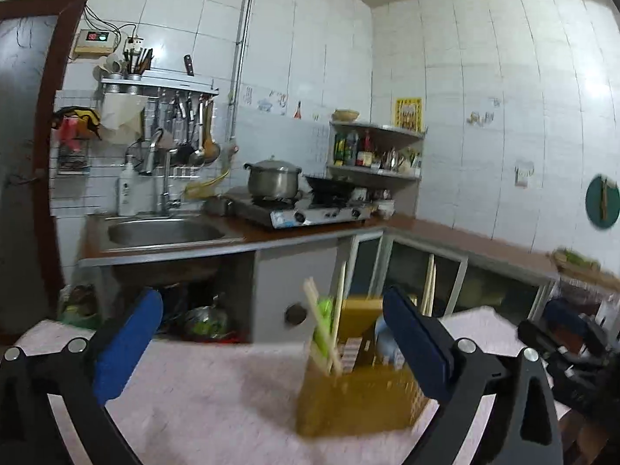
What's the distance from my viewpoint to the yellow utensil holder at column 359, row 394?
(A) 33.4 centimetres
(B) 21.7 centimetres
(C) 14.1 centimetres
B
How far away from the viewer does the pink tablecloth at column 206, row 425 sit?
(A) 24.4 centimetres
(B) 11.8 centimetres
A
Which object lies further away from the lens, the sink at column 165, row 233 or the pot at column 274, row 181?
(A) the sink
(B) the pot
B
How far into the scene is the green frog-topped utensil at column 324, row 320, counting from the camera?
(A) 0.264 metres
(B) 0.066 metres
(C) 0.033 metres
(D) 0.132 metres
A
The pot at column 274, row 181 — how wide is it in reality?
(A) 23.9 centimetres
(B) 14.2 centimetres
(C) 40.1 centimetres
A
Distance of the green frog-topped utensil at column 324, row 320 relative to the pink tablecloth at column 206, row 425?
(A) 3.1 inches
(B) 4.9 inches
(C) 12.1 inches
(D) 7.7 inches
D
